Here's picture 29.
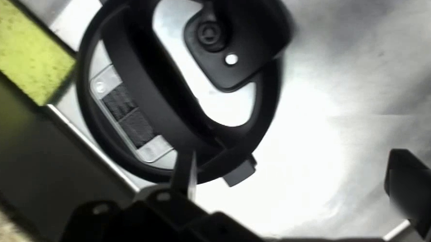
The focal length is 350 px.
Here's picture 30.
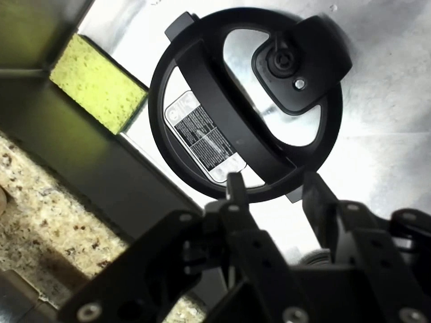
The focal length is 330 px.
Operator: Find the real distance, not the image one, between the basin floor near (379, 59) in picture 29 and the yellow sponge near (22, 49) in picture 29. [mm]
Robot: Around 394mm.
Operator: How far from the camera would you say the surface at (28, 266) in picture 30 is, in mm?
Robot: Around 323mm.
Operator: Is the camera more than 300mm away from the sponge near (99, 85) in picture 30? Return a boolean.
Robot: True
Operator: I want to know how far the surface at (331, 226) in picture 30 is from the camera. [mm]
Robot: Around 133mm.
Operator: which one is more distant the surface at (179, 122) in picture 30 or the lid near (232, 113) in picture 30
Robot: The surface at (179, 122) in picture 30.
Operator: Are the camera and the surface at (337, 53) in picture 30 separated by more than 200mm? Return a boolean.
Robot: True
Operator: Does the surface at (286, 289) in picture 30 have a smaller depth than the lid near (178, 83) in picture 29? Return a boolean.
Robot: True
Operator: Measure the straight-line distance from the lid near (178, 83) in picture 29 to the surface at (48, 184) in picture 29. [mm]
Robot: Around 161mm.
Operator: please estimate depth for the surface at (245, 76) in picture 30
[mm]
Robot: Around 348mm.
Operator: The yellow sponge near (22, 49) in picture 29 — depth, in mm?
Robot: Around 416mm.
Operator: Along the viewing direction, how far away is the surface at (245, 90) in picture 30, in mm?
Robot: Around 351mm.
